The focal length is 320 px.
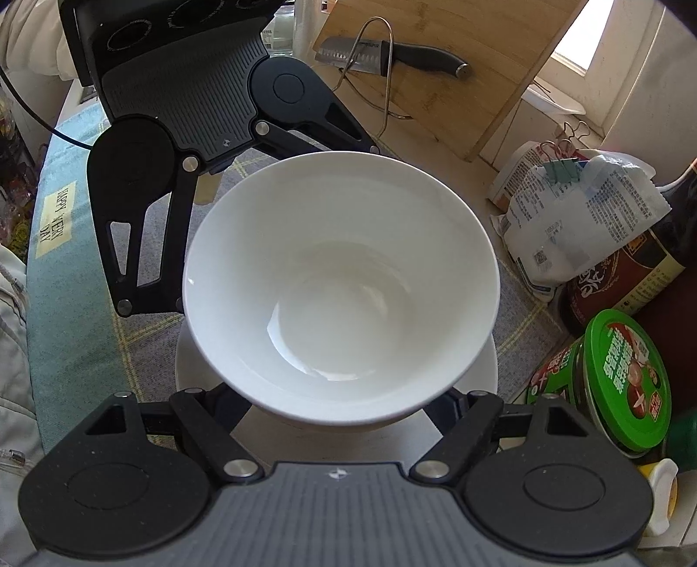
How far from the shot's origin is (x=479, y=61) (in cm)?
22.4

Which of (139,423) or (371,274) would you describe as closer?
(139,423)

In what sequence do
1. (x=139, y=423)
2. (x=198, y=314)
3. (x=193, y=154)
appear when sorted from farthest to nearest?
1. (x=193, y=154)
2. (x=198, y=314)
3. (x=139, y=423)

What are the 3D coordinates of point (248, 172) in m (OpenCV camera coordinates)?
(-0.091, -0.127, 0.305)

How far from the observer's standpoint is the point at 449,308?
11.3cm

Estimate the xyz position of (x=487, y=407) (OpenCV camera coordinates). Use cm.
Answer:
(4.3, 3.1, 8.2)

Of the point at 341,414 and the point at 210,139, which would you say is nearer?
the point at 341,414

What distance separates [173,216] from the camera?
12.5 centimetres

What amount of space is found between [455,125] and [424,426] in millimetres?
265

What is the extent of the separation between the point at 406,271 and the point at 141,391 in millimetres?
183

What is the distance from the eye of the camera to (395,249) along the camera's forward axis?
5.39 inches

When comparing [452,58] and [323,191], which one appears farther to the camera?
[452,58]

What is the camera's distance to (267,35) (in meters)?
0.46

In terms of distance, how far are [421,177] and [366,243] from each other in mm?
38

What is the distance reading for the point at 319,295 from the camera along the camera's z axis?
140 millimetres

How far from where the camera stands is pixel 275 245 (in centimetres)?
13.2

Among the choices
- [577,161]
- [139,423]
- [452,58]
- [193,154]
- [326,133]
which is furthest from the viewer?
[452,58]

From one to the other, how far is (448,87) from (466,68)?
3.4cm

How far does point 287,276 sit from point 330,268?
19 mm

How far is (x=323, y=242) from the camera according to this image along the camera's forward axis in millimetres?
141

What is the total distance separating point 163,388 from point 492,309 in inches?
7.76

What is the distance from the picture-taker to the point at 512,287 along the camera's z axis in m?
0.26

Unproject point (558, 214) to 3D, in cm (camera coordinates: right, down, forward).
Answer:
(18.1, -6.8, 21.4)
